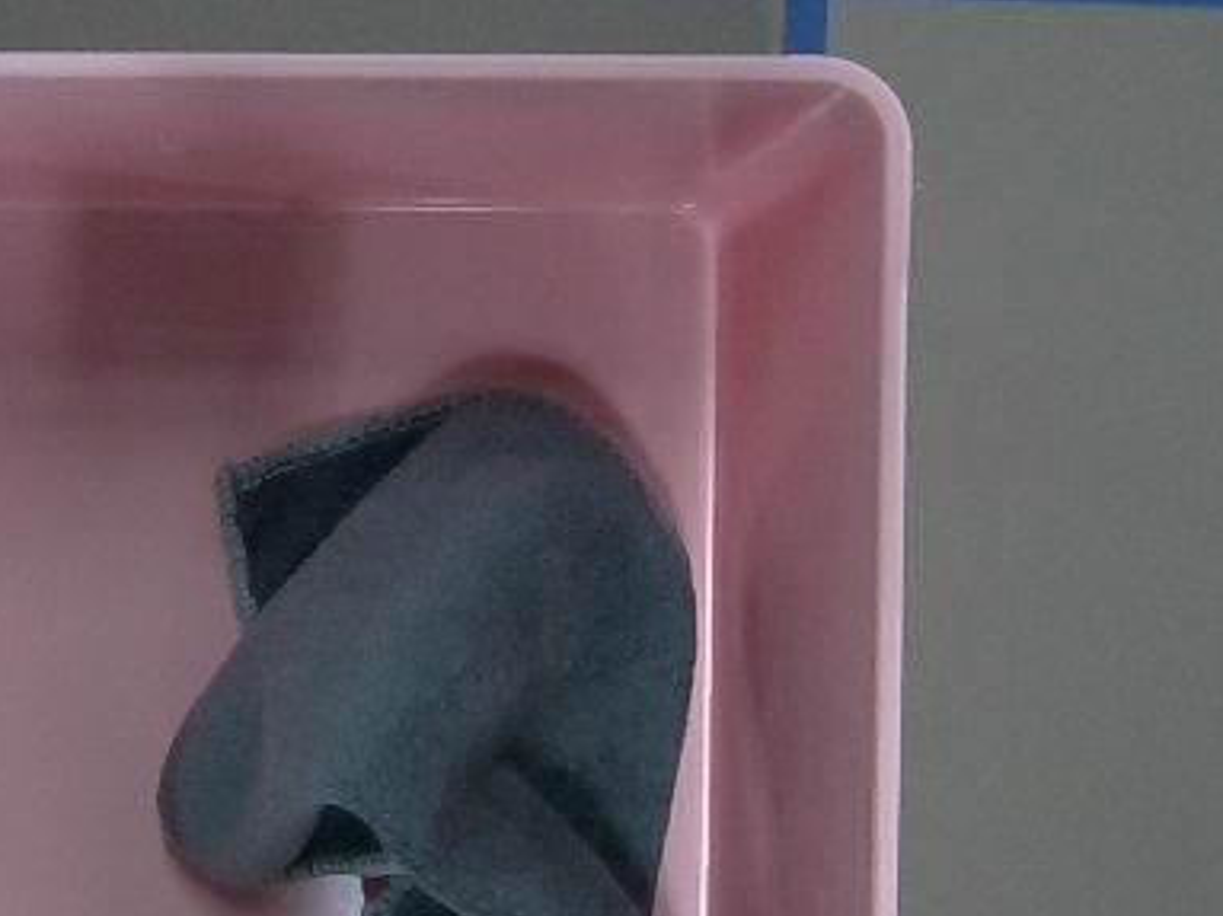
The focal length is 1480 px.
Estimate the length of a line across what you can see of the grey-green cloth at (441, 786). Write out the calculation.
True span ≈ 11.6 cm
Edges: (160, 796), (671, 779)
Span in pixels = √((671 − 160)² + (796 − 779)²) = 511 px
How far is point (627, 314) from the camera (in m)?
0.349
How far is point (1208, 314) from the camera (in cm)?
35.0
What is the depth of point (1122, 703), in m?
0.352
